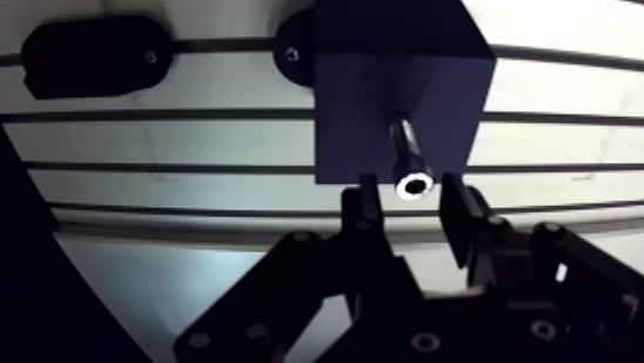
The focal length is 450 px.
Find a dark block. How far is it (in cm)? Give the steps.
Location: (393, 63)
Endpoints: (313, 84), (490, 80)
Size in the image = √((490 - 313)² + (84 - 80)²) = 177 px
Actual size ≈ 7.4 cm
Depth = focal length · actual size / size in the image = 450 · 7.4 / 177 = 18.8 cm
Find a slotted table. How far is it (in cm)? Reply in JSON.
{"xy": [609, 110], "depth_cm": 27.9}
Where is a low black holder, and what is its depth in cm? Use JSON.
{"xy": [92, 55], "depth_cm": 22.5}
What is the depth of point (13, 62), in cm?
24.4
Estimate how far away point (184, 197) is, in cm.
33.2
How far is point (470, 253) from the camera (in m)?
0.139
